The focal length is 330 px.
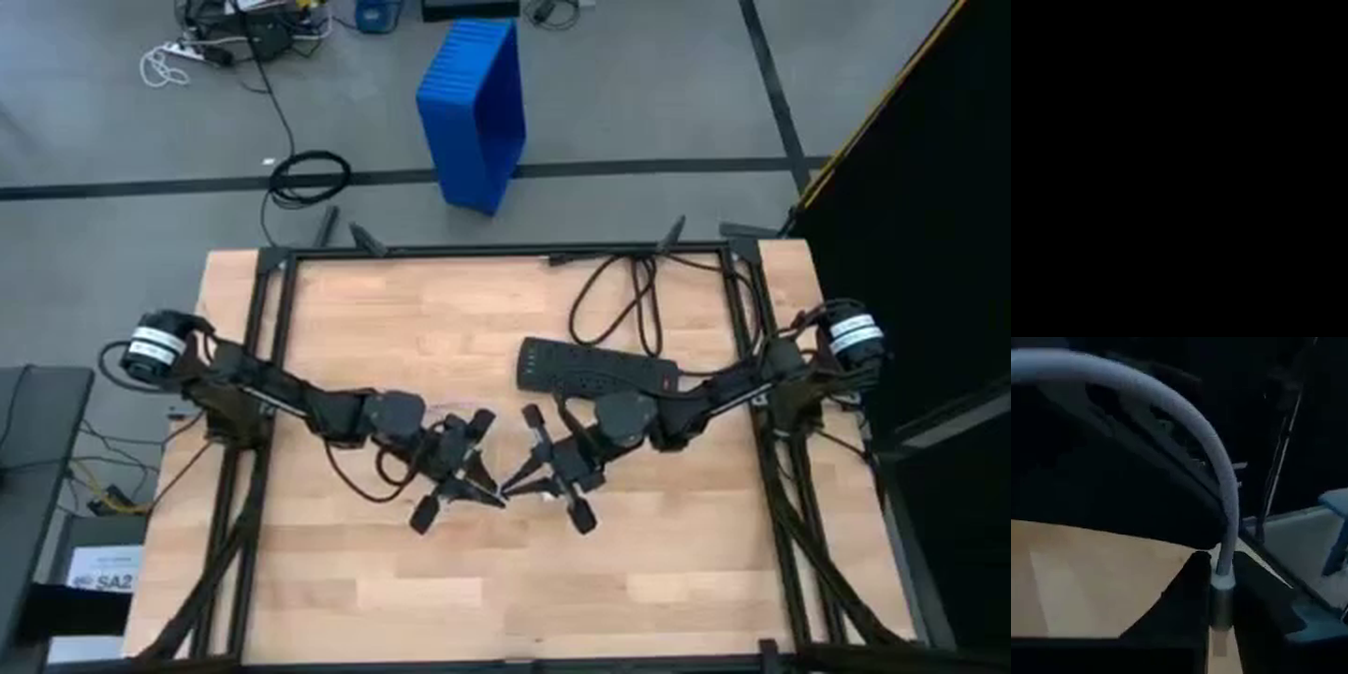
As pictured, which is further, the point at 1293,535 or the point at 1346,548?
the point at 1293,535

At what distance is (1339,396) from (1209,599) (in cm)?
190.3

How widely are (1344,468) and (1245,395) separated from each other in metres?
1.62

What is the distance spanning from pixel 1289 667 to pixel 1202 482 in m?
0.06

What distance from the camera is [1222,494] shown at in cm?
8.8

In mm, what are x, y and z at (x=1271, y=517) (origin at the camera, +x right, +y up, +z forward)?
(588, -79, 2107)

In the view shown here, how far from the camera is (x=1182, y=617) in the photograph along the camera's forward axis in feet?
0.21

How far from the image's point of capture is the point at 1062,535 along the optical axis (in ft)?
1.32

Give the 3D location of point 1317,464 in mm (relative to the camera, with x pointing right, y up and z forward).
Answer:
(817, 240, 1927)

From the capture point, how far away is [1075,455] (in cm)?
9.1

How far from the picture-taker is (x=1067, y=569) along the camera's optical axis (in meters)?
0.35

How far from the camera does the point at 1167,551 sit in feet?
1.30

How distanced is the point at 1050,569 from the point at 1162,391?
327 mm

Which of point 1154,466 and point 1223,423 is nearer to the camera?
point 1154,466

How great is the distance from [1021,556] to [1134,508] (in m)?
0.32

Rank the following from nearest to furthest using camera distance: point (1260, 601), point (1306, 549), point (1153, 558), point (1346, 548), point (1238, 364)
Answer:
1. point (1260, 601)
2. point (1153, 558)
3. point (1238, 364)
4. point (1346, 548)
5. point (1306, 549)

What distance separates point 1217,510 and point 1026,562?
1.063ft

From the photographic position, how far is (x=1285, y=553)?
1862 millimetres

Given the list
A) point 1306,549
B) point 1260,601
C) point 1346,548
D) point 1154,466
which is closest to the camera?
point 1260,601

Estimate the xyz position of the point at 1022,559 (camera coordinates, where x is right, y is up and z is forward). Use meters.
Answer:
(-0.171, -0.059, 0.360)

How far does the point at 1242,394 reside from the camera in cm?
61.6

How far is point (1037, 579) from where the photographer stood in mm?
336
